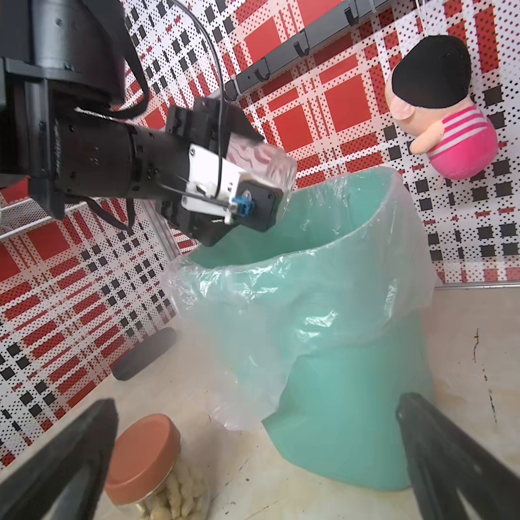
Prompt: Hey, quick one: is the teal bin at (305, 297) or the lid at (146, 448) closer to the gripper's fingertips?
Response: the teal bin

Prompt: The teal bin at (305, 297) is the target. Which way does the jar at (154, 486) have to move in the image to reach it, right or left?
Response: right

Prompt: With respect to the image's vertical axis, is the teal bin at (305, 297) displaced down or up from the jar at (154, 486)?
Response: up

Prompt: Is the jar at (154, 486) a place that the teal bin at (305, 297) reaches by moving closer to the camera or farther from the camera?
Response: farther

